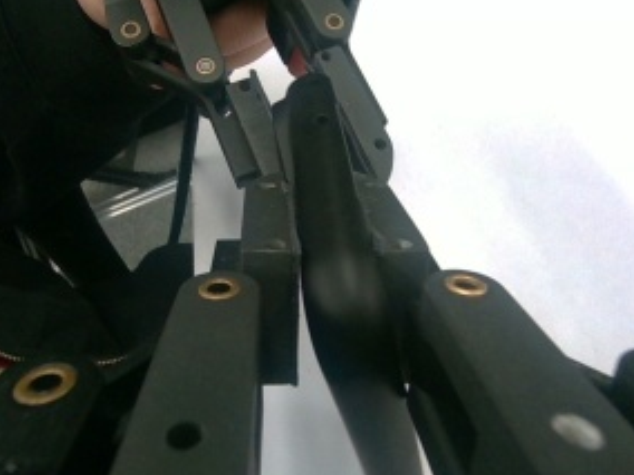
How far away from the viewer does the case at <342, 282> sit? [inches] 3.0 inches.
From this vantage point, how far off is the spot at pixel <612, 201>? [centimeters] 25.6 centimeters.
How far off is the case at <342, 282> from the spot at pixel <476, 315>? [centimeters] 2.0 centimeters.
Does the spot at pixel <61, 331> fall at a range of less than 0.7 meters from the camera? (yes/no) Yes.
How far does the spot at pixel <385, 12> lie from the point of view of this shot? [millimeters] 412 millimeters.
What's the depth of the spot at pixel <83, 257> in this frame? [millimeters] 441 millimeters.
